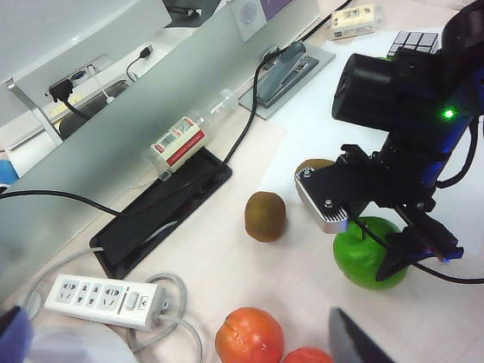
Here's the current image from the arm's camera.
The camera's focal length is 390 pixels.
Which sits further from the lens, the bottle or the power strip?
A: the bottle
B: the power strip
A: the bottle

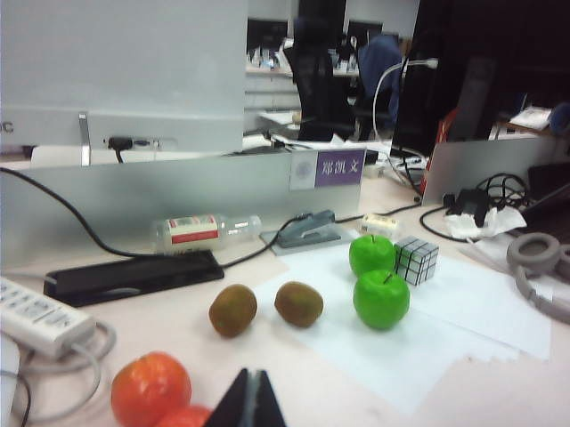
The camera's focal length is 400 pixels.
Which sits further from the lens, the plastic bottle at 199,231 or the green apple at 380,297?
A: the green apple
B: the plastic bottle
B: the plastic bottle

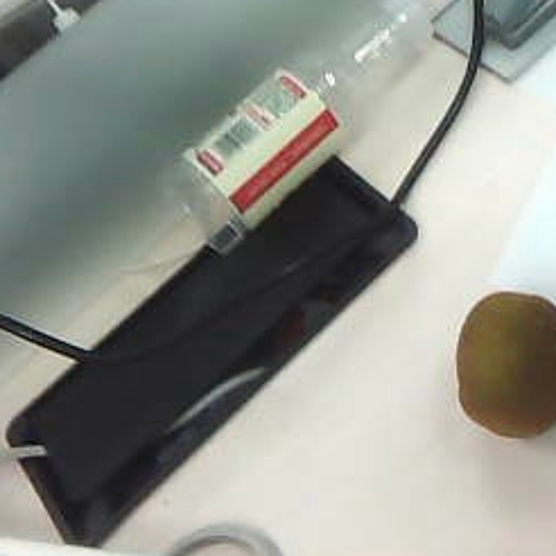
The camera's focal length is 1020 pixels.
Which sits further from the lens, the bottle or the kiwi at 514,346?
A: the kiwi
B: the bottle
B: the bottle

